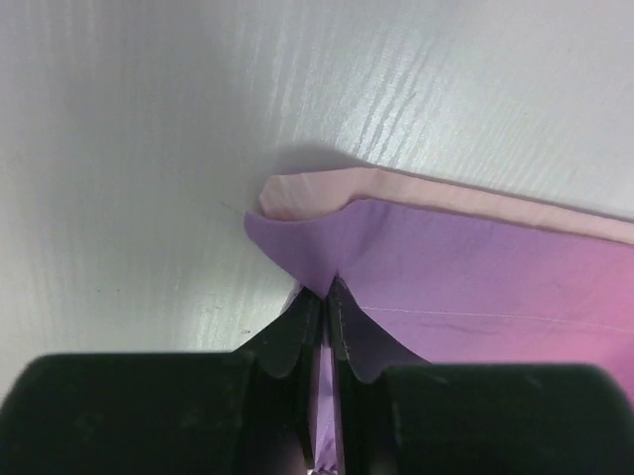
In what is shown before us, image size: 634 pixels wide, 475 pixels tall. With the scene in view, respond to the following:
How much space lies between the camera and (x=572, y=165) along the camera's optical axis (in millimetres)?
135

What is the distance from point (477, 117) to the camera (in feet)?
0.388

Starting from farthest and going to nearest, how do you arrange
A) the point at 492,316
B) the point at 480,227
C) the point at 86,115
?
the point at 492,316
the point at 480,227
the point at 86,115

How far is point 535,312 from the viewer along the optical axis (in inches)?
7.11

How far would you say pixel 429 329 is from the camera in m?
0.173

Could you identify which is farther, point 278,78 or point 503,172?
point 503,172

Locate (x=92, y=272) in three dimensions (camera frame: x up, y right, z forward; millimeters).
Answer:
(-11, -74, 124)

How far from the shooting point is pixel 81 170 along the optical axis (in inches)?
4.17

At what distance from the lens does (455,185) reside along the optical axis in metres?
0.131

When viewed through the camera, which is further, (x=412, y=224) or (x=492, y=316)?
(x=492, y=316)

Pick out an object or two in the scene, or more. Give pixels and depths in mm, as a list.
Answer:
- mat (466, 272): 155 mm

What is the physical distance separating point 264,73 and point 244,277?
0.224 ft

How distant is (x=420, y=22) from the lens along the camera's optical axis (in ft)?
0.328

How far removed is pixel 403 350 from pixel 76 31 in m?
0.102

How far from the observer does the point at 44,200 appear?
4.28 inches

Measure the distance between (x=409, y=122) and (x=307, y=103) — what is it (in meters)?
0.031

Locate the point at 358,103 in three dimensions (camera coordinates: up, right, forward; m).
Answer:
(0.038, 0.010, 0.109)

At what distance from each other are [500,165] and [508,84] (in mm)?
27
